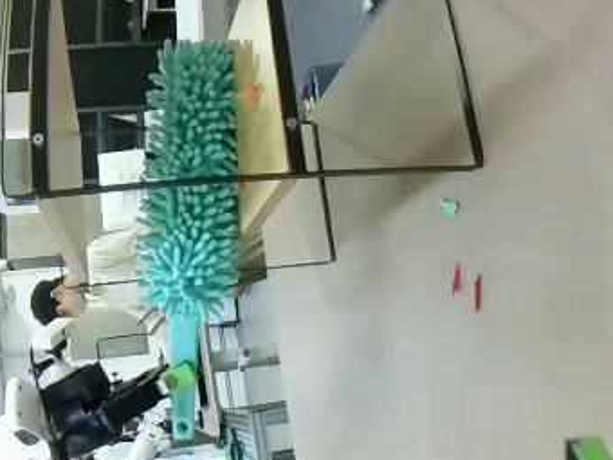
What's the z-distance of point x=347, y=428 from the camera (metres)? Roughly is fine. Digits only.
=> 0.88
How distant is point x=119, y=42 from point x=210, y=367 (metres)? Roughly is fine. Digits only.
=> 3.89
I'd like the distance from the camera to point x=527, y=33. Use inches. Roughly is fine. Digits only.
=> 17
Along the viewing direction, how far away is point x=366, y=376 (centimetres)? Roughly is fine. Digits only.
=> 79
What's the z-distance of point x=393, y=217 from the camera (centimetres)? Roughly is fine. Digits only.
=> 68
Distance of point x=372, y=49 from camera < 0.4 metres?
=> No
